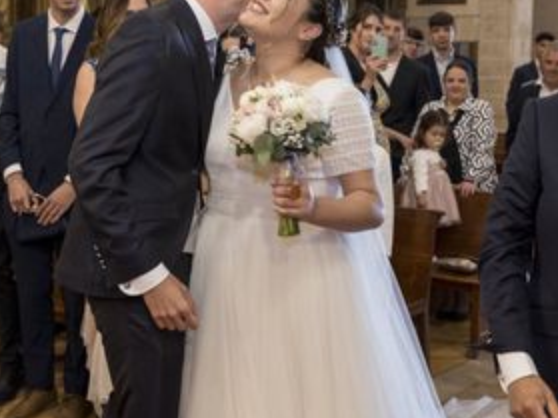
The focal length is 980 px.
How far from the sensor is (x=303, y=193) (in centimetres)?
233

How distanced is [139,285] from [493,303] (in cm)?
86

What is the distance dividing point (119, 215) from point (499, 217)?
0.91m

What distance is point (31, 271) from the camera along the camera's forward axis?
435cm

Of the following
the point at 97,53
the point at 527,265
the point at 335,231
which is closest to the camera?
the point at 527,265

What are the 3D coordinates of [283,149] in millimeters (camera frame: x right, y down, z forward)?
(9, -141, 2297)

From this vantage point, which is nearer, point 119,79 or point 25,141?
point 119,79

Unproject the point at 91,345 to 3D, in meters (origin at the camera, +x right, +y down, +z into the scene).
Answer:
(-0.75, 0.54, 3.86)

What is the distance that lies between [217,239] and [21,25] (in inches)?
80.2

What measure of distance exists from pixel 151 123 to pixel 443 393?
3.01 meters

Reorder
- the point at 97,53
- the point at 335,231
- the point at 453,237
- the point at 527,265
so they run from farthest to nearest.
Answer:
1. the point at 453,237
2. the point at 97,53
3. the point at 335,231
4. the point at 527,265

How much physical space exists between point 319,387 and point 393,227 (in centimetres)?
214

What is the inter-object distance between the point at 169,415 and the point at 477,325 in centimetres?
349

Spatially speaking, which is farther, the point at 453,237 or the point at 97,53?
the point at 453,237

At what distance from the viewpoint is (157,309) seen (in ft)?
7.95

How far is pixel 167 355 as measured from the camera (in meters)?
2.52

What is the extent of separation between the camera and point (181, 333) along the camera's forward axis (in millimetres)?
2563

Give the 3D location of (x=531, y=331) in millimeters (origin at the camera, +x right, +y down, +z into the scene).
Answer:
(543, 263, 2119)

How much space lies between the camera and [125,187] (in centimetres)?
245

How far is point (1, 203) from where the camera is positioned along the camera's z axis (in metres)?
4.53

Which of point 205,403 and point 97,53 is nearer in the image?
point 205,403

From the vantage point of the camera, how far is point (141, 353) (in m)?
2.49

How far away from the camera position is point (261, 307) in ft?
8.53
